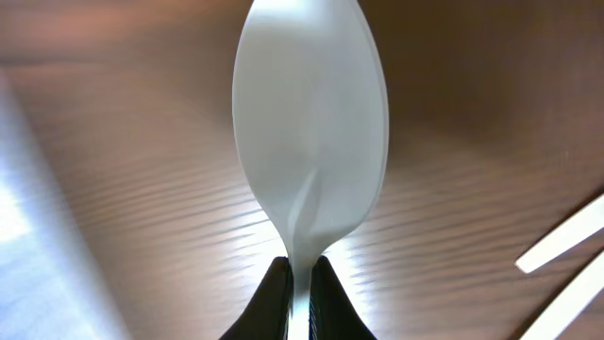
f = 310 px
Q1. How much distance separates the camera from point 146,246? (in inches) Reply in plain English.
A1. The range from the camera to point 146,246 is 6.2 in.

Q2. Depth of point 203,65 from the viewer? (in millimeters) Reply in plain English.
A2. The estimated depth of point 203,65 from the camera is 132 mm.

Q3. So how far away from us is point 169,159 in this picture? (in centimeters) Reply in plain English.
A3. Point 169,159 appears at a camera distance of 14.4 cm.

